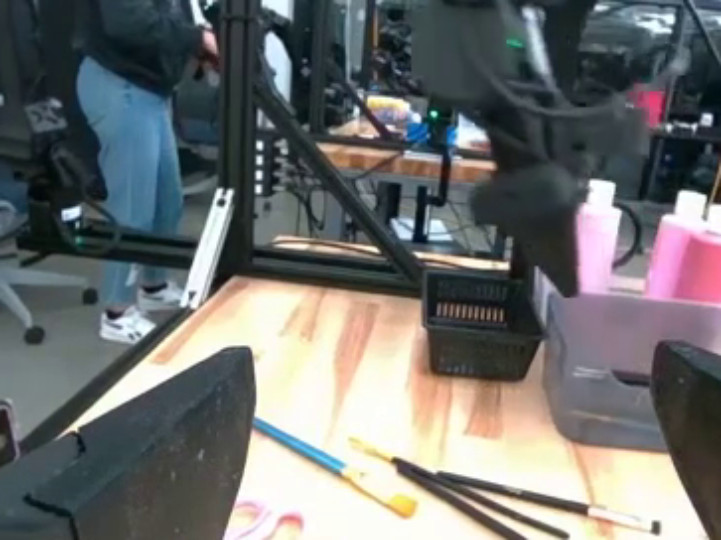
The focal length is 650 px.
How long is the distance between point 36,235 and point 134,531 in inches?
34.24

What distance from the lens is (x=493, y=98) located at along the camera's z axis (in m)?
0.372

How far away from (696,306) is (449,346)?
234 mm

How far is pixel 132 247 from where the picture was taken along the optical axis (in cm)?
83.6

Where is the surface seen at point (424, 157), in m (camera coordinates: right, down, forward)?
(0.177, -0.306, 1.759)

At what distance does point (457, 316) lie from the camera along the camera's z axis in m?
0.713

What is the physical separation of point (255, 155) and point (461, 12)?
44.9cm

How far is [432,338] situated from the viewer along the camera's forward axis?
57.4 cm

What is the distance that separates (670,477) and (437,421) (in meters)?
0.180

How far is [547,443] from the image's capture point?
49.7cm

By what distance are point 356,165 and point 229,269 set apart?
3.572 feet

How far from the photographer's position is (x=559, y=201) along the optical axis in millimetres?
378

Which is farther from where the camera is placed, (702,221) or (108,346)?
(108,346)

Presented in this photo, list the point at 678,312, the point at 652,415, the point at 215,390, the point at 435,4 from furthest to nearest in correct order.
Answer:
the point at 678,312 → the point at 652,415 → the point at 435,4 → the point at 215,390

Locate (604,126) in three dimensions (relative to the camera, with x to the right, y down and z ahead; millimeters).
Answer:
(160, -94, 411)

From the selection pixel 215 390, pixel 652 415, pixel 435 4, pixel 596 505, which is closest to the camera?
pixel 215 390

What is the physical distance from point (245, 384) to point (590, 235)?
2.001ft

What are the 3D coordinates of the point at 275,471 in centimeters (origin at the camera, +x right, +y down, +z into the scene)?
(-5.8, 13.9, 45.0)

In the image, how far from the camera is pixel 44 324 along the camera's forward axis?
8.705ft

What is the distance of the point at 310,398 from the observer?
0.545 metres

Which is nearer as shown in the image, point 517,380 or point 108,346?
point 517,380

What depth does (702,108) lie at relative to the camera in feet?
11.620

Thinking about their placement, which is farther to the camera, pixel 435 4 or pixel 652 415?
pixel 652 415
